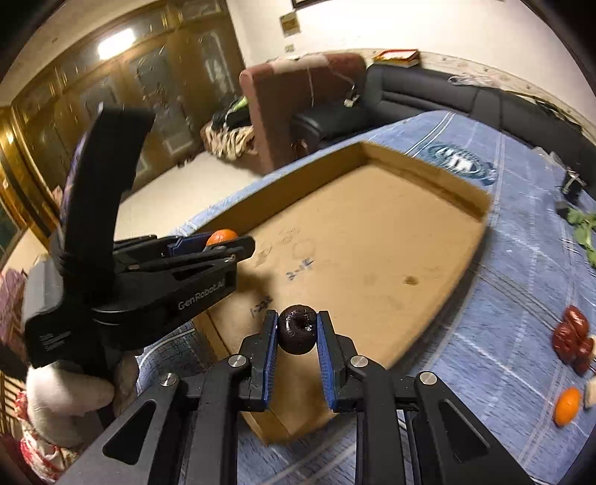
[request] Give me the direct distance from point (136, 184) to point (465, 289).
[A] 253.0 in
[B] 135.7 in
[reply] B
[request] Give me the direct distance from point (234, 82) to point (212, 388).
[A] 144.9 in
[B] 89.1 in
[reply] A
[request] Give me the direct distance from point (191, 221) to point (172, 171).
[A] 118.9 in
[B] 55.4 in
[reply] A
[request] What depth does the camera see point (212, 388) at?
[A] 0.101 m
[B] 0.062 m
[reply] B
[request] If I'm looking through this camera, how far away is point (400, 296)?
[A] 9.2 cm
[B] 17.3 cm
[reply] B
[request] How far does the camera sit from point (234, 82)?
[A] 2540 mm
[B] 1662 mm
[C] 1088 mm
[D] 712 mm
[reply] A
